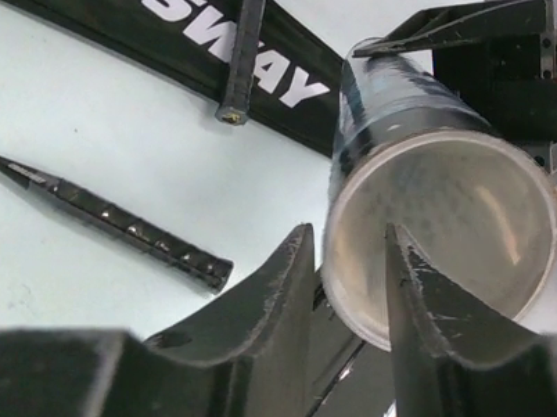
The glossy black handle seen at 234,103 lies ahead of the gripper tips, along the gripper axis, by 28.5 cm.
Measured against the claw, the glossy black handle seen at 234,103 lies left.
